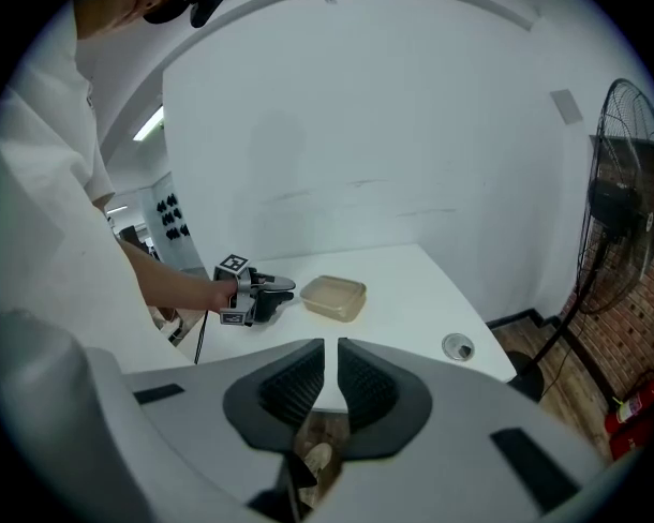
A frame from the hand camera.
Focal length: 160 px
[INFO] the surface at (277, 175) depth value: 0.614 metres
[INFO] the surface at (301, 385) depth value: 0.076 metres
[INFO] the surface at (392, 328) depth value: 0.325 metres
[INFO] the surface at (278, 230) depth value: 0.722 metres
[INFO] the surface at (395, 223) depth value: 0.641 metres
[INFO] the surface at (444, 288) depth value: 0.392 metres
